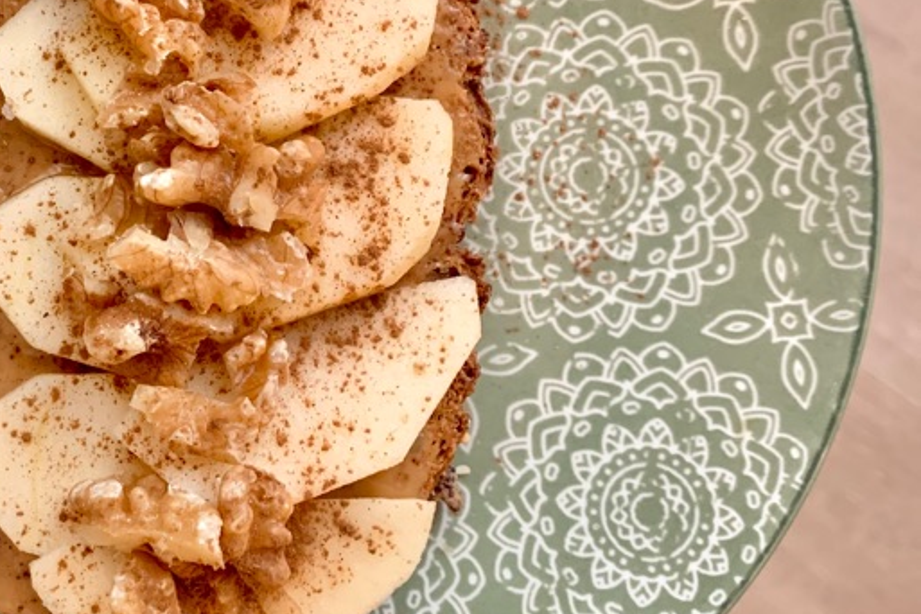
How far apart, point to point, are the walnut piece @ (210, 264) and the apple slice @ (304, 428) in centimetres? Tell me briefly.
I get 3.3cm.

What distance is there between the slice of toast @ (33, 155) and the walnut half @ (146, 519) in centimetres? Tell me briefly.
Close to 6.2cm.

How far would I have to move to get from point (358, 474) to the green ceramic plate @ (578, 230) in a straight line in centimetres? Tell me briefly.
About 5.3cm apart.

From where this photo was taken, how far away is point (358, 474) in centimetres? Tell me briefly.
32.4cm or so.

